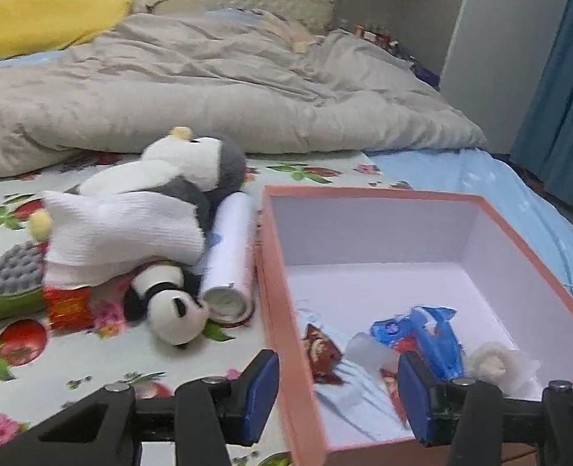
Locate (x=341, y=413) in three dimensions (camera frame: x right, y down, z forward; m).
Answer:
(0.050, 0.173, 0.394)

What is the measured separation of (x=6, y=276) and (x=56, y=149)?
0.341 metres

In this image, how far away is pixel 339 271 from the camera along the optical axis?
586 millimetres

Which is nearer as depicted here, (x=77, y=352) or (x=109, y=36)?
(x=77, y=352)

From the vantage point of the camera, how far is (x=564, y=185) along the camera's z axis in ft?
6.868

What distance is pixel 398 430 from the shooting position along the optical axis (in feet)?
1.266

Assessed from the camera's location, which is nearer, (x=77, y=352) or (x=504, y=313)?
(x=77, y=352)

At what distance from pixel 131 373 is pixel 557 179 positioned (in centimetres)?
242.7

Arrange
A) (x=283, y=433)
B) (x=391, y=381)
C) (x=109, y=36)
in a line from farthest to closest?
(x=109, y=36) → (x=391, y=381) → (x=283, y=433)

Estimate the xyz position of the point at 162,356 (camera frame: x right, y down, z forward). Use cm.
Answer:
(-13.4, 12.8, 44.0)

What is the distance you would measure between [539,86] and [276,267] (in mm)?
2410

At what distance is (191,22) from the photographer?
3.690 feet

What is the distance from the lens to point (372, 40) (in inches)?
80.38

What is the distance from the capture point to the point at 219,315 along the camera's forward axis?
1.587 feet

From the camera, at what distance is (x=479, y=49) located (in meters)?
1.881

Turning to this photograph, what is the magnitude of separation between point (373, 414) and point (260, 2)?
1919 millimetres

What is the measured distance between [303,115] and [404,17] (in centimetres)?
169.1

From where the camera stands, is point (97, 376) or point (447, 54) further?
point (447, 54)

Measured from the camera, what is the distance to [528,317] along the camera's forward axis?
1.537 ft

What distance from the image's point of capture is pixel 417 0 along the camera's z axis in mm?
1990

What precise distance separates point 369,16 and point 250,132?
1672mm

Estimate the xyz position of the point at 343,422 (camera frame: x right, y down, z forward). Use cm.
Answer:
(5.2, 18.1, 39.0)

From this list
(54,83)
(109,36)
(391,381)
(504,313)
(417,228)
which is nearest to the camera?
(391,381)
